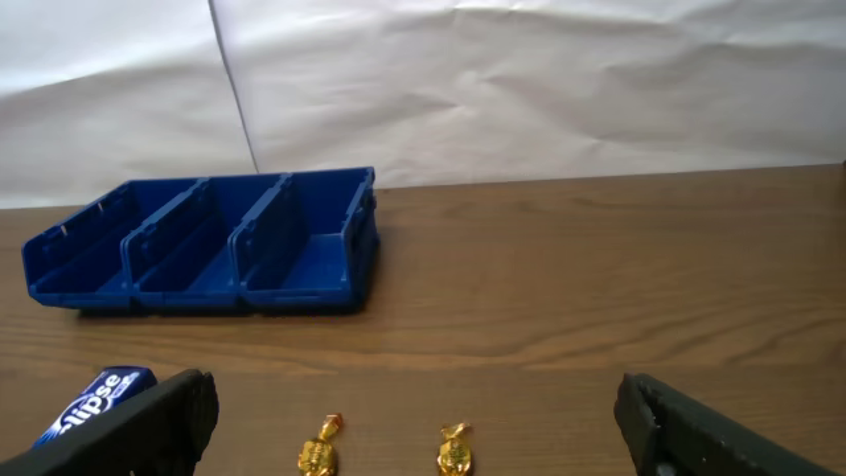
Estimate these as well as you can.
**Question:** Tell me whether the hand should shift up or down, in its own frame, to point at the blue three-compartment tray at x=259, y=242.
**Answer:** down

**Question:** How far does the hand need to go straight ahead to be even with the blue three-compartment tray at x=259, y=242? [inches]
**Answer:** ~10.7 in

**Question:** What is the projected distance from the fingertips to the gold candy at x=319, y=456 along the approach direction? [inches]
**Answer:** ~3.8 in

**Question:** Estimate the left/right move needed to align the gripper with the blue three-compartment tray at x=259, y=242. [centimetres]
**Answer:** left by 15.2 cm

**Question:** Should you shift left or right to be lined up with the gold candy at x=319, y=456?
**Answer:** left

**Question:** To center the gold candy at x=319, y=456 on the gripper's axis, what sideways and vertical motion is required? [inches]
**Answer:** left by 2.5 in, down by 6.6 in

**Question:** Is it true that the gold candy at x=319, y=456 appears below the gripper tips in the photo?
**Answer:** yes

